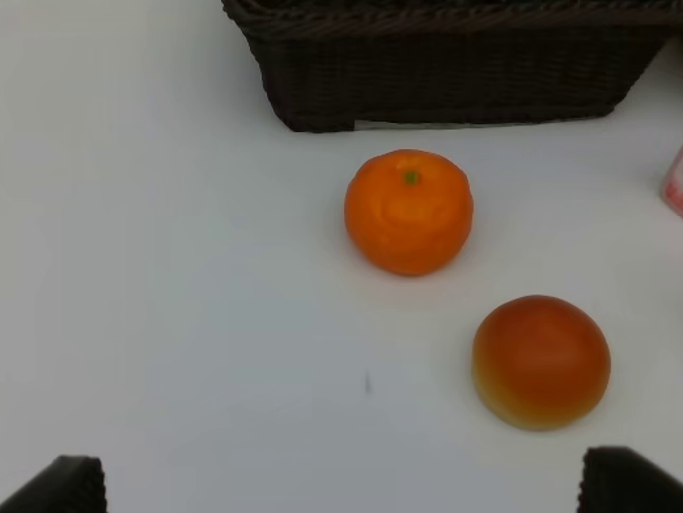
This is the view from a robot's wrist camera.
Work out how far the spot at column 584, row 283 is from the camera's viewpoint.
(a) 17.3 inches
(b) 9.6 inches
(a) 17.3 inches
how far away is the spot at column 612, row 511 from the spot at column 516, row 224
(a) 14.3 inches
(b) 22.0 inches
(a) 14.3 inches
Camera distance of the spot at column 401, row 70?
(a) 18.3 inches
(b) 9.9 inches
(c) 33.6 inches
(a) 18.3 inches
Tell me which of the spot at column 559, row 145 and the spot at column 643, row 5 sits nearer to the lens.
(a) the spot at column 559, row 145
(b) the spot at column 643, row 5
(b) the spot at column 643, row 5
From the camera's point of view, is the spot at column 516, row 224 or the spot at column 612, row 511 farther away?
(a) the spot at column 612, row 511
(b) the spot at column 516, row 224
(b) the spot at column 516, row 224
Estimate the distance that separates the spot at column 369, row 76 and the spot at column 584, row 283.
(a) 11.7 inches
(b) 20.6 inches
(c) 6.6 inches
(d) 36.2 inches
(c) 6.6 inches
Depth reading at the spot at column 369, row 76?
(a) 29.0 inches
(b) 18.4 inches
(b) 18.4 inches
